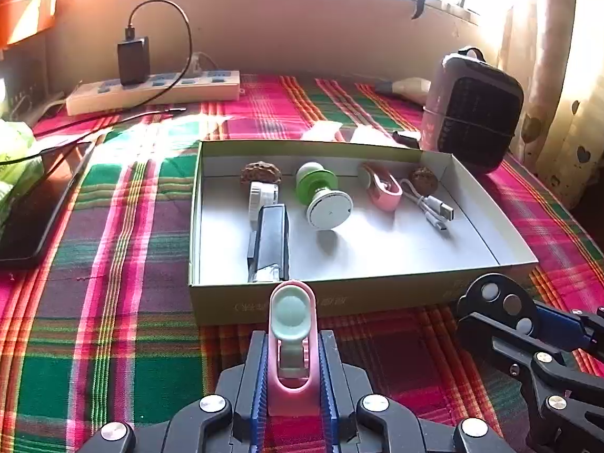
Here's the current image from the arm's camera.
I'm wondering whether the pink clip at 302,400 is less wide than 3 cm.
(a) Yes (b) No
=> (a)
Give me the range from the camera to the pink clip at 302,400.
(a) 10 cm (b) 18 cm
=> (a)
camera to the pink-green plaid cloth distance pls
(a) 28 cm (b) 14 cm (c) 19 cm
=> (b)
